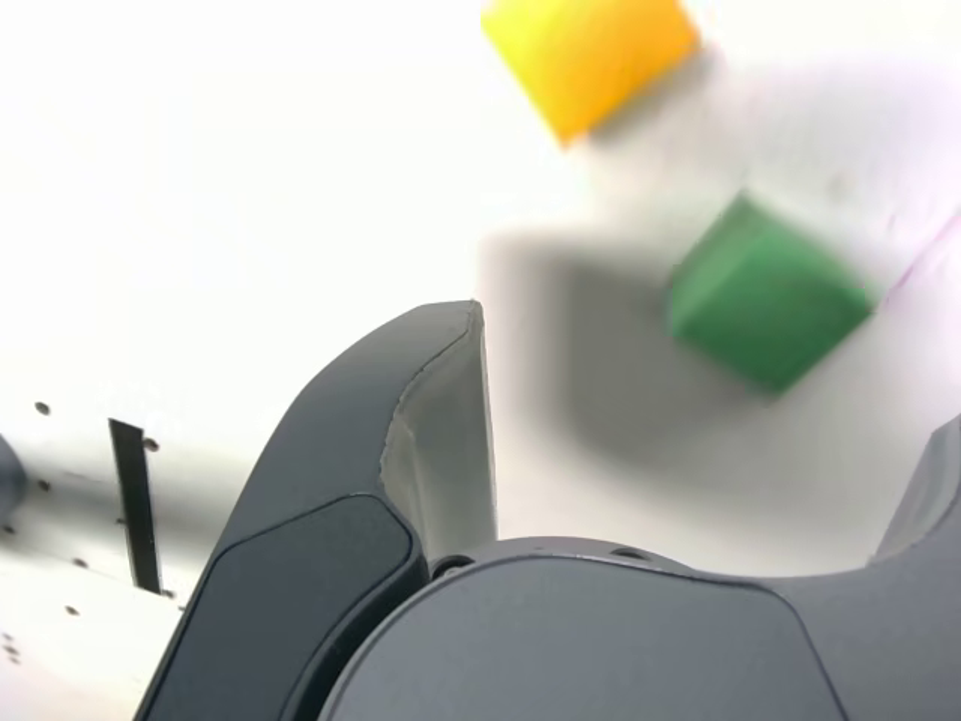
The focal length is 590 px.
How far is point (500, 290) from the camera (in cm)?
22.4
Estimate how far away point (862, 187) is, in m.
0.180
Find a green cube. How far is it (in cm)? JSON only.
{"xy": [762, 299], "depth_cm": 16.5}
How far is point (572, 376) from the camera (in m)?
0.237
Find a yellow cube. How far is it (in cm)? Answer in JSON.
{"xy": [581, 56], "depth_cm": 14.2}
